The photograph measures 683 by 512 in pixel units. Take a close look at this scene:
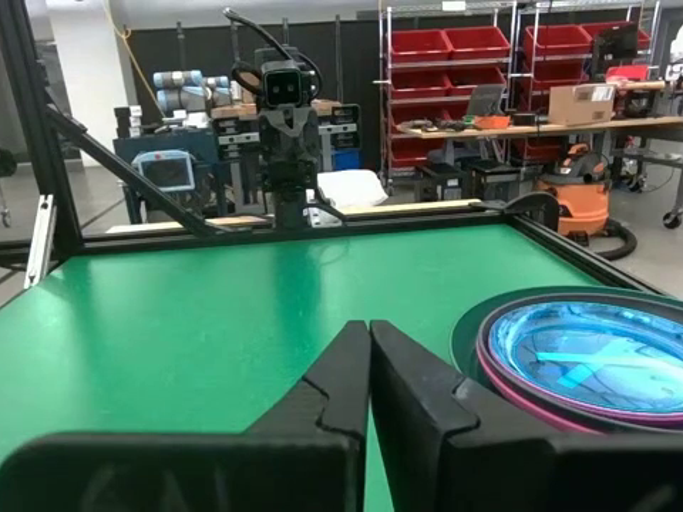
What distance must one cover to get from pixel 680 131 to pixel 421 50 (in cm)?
188.0

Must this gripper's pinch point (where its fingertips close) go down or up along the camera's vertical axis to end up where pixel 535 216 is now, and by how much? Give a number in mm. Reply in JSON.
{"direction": "up", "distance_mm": 82}

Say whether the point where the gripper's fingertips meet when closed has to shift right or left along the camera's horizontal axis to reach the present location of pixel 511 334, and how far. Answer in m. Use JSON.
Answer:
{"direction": "right", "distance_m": 0.133}

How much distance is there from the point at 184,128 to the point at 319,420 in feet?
9.248

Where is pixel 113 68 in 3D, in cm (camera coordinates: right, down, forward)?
(-204.5, -167.3, 400.5)

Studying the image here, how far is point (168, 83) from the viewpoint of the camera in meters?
2.560

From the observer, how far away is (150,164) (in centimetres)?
261.5

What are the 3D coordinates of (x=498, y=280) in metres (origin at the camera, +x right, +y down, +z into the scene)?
(0.193, 0.031, 0.576)

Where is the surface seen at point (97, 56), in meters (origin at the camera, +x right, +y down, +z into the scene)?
(-2.182, -1.785, 3.990)

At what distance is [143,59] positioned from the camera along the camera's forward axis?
11.464ft

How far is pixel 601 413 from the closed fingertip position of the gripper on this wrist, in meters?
0.239

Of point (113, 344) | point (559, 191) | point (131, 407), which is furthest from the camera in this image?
point (559, 191)

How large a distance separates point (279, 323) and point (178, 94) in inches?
97.03

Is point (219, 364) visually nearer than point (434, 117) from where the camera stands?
Yes

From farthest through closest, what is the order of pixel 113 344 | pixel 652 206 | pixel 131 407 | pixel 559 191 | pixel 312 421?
pixel 652 206 > pixel 559 191 > pixel 113 344 > pixel 131 407 > pixel 312 421

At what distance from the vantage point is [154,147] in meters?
2.628

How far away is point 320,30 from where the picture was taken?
11.089 feet

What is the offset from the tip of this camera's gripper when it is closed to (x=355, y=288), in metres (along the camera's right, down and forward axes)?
(0.010, 0.021, 0.460)

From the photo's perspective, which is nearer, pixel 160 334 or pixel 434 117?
pixel 160 334

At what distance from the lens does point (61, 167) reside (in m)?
0.687

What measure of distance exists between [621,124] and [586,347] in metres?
3.371

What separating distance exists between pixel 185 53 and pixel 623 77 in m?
3.141

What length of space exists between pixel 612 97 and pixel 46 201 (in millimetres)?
3354

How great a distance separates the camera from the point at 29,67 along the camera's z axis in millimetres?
631

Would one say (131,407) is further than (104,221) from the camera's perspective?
No

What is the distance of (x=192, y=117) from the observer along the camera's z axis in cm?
257.8

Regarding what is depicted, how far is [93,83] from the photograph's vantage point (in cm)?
403.5
